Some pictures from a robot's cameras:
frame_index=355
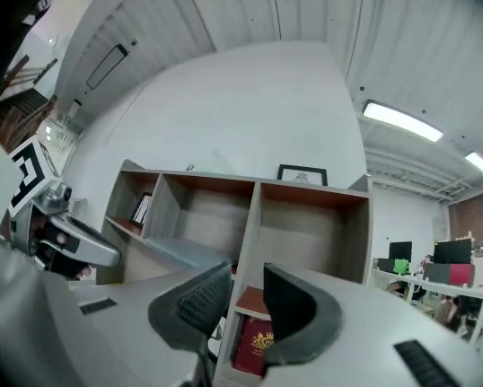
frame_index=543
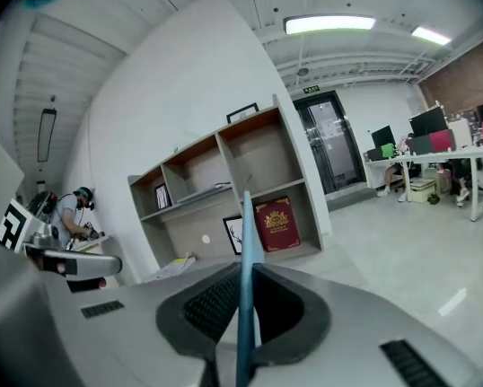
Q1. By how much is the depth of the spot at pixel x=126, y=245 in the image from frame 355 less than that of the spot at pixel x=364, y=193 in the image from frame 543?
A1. 1.882 metres.

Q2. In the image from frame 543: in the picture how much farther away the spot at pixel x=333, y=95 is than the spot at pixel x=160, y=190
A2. Roughly 1.778 metres.

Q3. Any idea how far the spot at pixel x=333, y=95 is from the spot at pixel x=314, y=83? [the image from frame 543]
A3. Roughly 0.692 metres.

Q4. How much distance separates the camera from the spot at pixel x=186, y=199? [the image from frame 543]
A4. Roughly 0.548 metres.

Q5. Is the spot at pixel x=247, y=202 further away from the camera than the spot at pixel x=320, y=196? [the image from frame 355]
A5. Yes.

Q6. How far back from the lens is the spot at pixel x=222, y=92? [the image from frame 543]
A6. Roughly 0.602 metres.

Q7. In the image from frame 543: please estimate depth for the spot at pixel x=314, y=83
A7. Roughly 2.303 metres.

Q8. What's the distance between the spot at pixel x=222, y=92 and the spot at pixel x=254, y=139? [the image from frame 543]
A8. Roughly 0.317 metres.

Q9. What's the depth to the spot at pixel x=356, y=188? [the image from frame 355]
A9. Roughly 0.284 metres.

